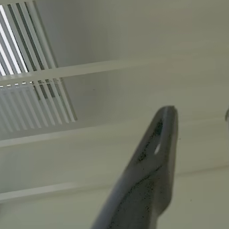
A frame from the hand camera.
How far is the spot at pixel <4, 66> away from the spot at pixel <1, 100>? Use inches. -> 5.8
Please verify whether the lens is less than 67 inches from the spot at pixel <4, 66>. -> yes
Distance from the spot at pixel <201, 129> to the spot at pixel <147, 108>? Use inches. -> 7.8
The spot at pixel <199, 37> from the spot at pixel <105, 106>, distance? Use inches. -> 15.3
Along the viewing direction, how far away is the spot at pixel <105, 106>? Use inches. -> 44.7
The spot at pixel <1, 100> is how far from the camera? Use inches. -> 41.8
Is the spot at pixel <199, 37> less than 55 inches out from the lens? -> yes
